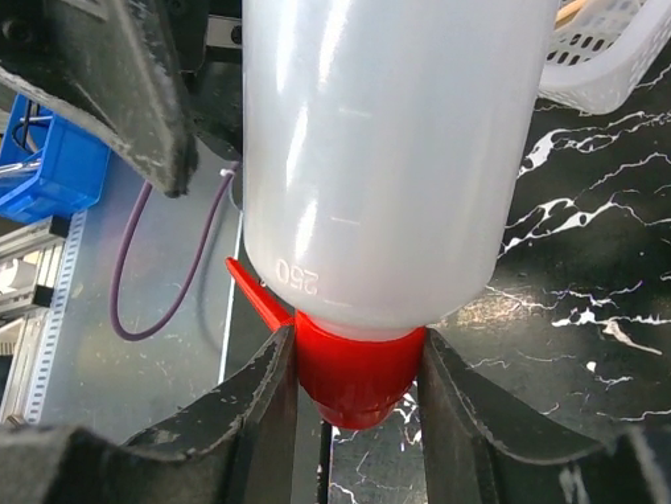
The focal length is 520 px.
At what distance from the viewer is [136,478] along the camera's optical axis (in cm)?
4.4

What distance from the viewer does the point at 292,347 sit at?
0.419 ft

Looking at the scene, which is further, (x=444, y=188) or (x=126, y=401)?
(x=126, y=401)

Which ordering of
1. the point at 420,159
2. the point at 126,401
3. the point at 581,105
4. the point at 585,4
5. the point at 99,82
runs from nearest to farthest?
the point at 420,159 < the point at 99,82 < the point at 581,105 < the point at 585,4 < the point at 126,401

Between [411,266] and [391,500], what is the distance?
0.314 meters

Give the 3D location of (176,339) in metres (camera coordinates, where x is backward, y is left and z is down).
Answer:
(-0.554, 0.168, 0.093)

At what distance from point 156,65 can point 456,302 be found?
0.072 m

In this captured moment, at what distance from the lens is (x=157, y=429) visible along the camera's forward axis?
80mm

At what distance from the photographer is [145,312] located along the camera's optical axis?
1.982ft

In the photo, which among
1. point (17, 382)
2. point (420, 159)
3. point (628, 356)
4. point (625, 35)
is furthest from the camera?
point (17, 382)

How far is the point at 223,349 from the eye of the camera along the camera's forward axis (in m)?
0.504

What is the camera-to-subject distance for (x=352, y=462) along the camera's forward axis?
0.385 metres

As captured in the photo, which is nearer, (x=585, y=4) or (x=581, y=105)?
(x=581, y=105)

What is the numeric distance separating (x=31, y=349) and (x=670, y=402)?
77.8cm

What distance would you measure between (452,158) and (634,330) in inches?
10.69

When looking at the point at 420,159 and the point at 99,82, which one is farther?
the point at 99,82

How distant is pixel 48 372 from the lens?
2.295 feet

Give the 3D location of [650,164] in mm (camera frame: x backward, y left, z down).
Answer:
(-322, -204, -56)

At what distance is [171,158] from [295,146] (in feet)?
0.076

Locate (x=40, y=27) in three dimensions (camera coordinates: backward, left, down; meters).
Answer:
(-0.135, 0.074, -0.056)

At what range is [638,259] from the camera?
30.9cm

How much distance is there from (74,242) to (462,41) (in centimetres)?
79.4

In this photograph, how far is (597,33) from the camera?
365mm
